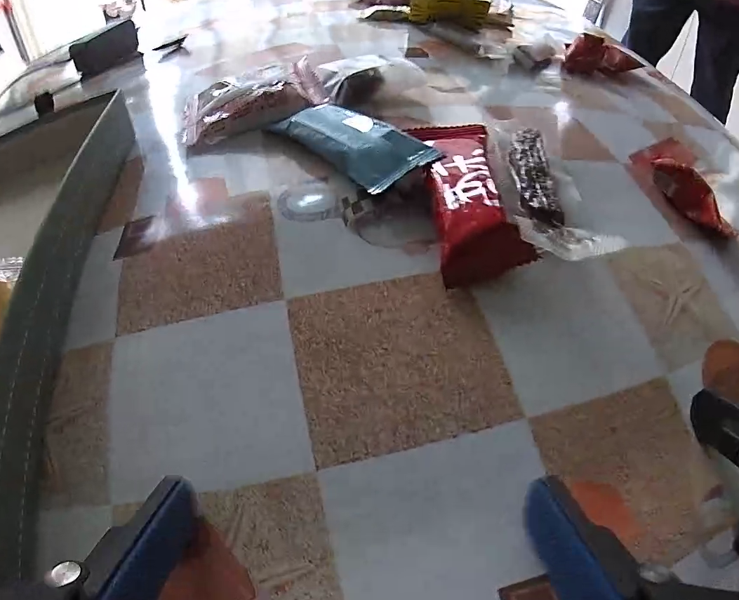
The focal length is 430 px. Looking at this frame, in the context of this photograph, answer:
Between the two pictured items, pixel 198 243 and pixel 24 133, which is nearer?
pixel 198 243

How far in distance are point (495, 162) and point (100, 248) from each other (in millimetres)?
193

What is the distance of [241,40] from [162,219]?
252mm

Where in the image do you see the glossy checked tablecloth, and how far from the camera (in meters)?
(390, 364), 0.135 meters

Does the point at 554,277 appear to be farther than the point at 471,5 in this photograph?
No

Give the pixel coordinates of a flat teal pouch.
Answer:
(356,145)

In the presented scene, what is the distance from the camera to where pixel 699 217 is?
0.605 ft

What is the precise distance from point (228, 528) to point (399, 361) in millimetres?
73

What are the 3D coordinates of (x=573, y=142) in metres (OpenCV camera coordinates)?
(0.121, -0.099, 0.228)

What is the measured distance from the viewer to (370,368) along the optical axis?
0.134m

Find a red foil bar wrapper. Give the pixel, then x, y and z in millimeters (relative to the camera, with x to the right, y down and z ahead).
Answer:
(472, 202), at (38, -37, 153)

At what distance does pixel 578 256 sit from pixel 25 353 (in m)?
0.210

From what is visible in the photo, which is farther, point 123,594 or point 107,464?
point 107,464

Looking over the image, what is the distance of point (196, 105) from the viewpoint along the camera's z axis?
0.228 meters

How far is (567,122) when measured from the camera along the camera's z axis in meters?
0.243

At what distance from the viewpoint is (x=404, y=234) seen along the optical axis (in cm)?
17.0

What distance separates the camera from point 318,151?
195 millimetres

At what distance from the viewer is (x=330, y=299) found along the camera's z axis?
0.150 metres

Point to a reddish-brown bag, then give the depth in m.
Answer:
[244,104], 0.213 m

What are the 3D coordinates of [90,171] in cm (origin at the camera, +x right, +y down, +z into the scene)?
(-12.9, -6.6, 16.7)

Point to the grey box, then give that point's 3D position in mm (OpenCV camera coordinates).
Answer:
(41, 307), at (-117, -2, 123)

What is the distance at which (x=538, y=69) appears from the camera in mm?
302
